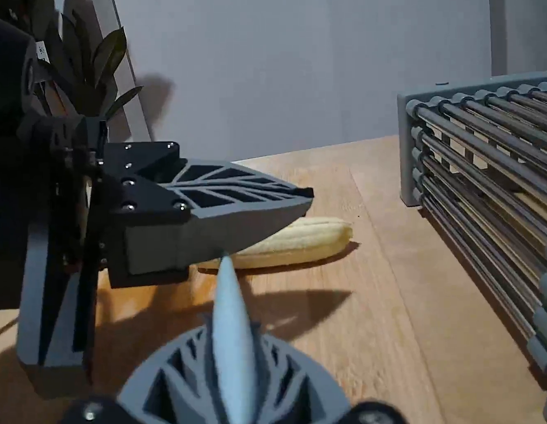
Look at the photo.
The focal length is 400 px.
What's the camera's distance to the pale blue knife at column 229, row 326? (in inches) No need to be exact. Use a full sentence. The distance between the lens and the pale blue knife at column 229, row 326 is 4in.
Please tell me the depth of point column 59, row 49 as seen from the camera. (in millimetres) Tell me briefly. Point column 59, row 49 appears at a camera distance of 1225mm.
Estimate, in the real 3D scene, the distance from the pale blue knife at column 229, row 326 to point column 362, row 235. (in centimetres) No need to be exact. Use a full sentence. The estimated distance from point column 362, row 235 to the pale blue knife at column 229, row 326 is 18cm.
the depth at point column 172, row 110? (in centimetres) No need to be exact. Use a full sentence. The z-distance from the camera to point column 172, row 110 is 161cm.
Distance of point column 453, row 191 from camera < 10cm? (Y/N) N
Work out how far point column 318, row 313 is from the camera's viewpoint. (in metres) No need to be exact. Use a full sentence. Seen from the camera, point column 318, row 313 lies at a depth of 0.20m.
